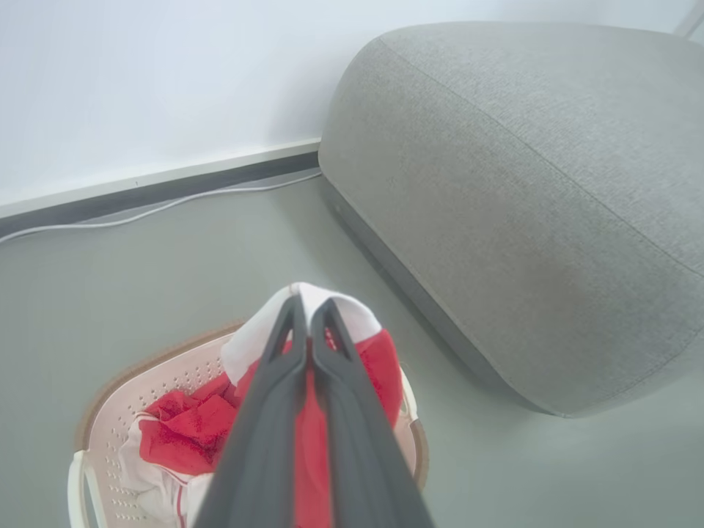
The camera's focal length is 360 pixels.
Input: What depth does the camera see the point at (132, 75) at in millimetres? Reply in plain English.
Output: That's 490 mm.
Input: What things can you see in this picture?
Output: There is a basket with red and white clothes, a grey upholstered piece of furniture, a white cable and a gripper.
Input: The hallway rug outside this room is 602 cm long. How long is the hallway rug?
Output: The hallway rug is 602 cm long.
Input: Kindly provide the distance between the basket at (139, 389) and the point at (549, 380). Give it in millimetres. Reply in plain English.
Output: That's roughly 445 mm.
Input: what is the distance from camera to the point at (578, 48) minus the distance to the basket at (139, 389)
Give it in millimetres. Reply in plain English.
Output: 211 mm, approximately.
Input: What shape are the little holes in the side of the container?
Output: Small and round
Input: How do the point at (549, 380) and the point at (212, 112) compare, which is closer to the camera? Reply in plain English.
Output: That's the point at (549, 380).
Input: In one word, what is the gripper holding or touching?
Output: Cloth
